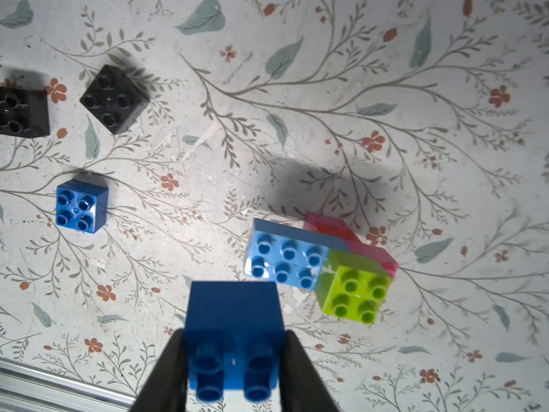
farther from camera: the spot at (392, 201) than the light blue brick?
Yes
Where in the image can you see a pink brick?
(376, 258)
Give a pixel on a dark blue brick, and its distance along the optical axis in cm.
(232, 314), 9 centimeters
